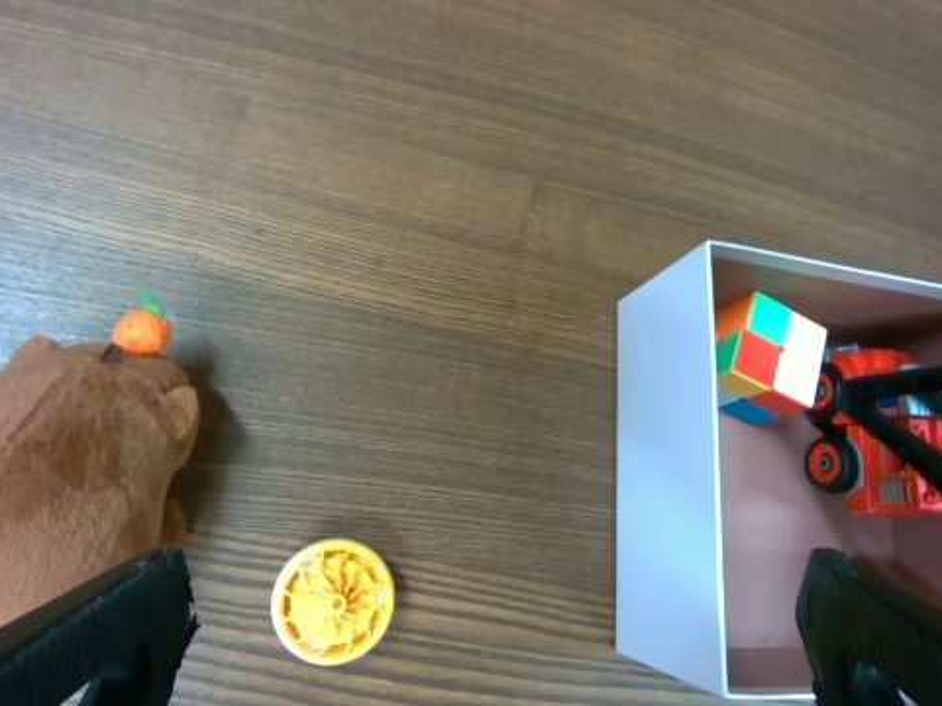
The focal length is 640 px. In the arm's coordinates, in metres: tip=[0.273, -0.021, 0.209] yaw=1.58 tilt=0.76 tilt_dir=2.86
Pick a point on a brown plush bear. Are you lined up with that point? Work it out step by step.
Brown plush bear: at (38, 481)
Going straight down, the gripper lands at: (369, 543)
Offset right in the picture ≈ -0.113 m
Offset up in the picture ≈ 0.020 m
Picture right, in the arm's axes = (cos(yaw), sin(yaw)) = (cos(1.58), sin(1.58)) = (-0.009, 1.000)
Picture up, in the arm's axes = (-sin(yaw), cos(yaw)) = (-1.000, -0.009)
Move = offset right · picture right + offset up · picture up = -0.113 · (-0.009, 1.000) + 0.020 · (-1.000, -0.009) = (-0.019, -0.113) m
Target = tip + move = (0.273, -0.021) + (-0.019, -0.113) = (0.254, -0.134) m
Distance to move = √((-0.019)² + (-0.113)²) = 0.115 m
Lined up (within 0.02 m)? 0.115 ≥ 0.02, so no
